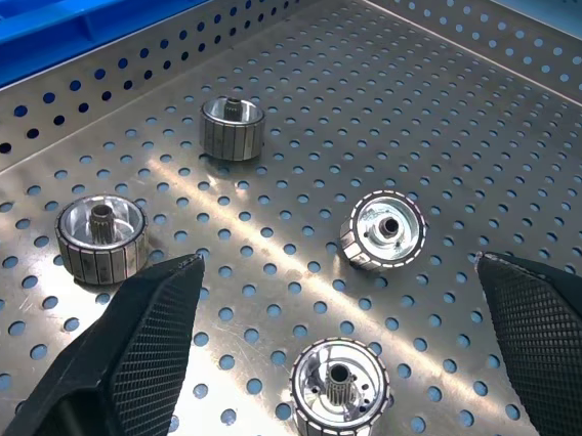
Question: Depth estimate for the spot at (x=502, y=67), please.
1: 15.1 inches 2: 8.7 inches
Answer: 1

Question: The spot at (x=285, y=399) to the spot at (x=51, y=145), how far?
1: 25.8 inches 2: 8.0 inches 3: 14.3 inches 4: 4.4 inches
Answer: 2

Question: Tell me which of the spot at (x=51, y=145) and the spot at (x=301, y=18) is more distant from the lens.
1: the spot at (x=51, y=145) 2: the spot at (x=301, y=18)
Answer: 2

